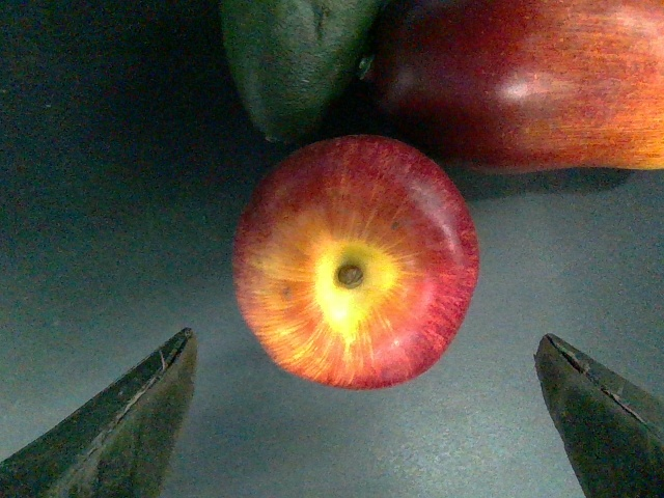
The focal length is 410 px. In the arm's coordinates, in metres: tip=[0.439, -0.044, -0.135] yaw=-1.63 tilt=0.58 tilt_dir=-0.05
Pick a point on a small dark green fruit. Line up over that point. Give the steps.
Small dark green fruit: pixel (296, 62)
Going straight down, the gripper lands at: (360, 339)
Offset right in the image ~ -0.020 m
Offset up in the image ~ 0.082 m
Image right, in the arm's axes = (cos(yaw), sin(yaw)) = (cos(-1.63), sin(-1.63)) = (-0.059, -0.998)
Image up, in the arm's axes = (-sin(yaw), cos(yaw)) = (0.998, -0.059)
Move = offset right * image right + offset up * image up = -0.020 * (-0.059, -0.998) + 0.082 * (0.998, -0.059) = (0.083, 0.015) m
Target = tip + move = (0.439, -0.044) + (0.083, 0.015) = (0.522, -0.029) m
Distance to move = sqrt(0.083**2 + 0.015**2) = 0.084 m
Lined up to begin with (within 0.02 m)? 0.084 >= 0.02, so no
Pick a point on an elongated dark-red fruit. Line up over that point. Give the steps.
Elongated dark-red fruit: pixel (529, 84)
Going straight down, the gripper lands at: (360, 339)
Offset right in the image ~ 0.047 m
Offset up in the image ~ 0.071 m
Image right, in the arm's axes = (cos(yaw), sin(yaw)) = (cos(-1.63), sin(-1.63)) = (-0.059, -0.998)
Image up, in the arm's axes = (-sin(yaw), cos(yaw)) = (0.998, -0.059)
Move = offset right * image right + offset up * image up = 0.047 * (-0.059, -0.998) + 0.071 * (0.998, -0.059) = (0.068, -0.051) m
Target = tip + move = (0.439, -0.044) + (0.068, -0.051) = (0.507, -0.095) m
Distance to move = sqrt(0.068**2 + (-0.051)**2) = 0.085 m
Lined up to begin with (within 0.02 m)? 0.085 >= 0.02, so no
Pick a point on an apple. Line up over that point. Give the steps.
Apple: pixel (355, 263)
Going straight down, the gripper lands at: (360, 339)
Offset right in the image ~ -0.001 m
Offset up in the image ~ 0.020 m
Image right, in the arm's axes = (cos(yaw), sin(yaw)) = (cos(-1.63), sin(-1.63)) = (-0.059, -0.998)
Image up, in the arm's axes = (-sin(yaw), cos(yaw)) = (0.998, -0.059)
Move = offset right * image right + offset up * image up = -0.001 * (-0.059, -0.998) + 0.020 * (0.998, -0.059) = (0.020, 0.000) m
Target = tip + move = (0.439, -0.044) + (0.020, 0.000) = (0.459, -0.044) m
Distance to move = sqrt(0.020**2 + 0.000**2) = 0.02000 m
Lined up to begin with (within 0.02 m)? 0.02000 >= 0.02, so no
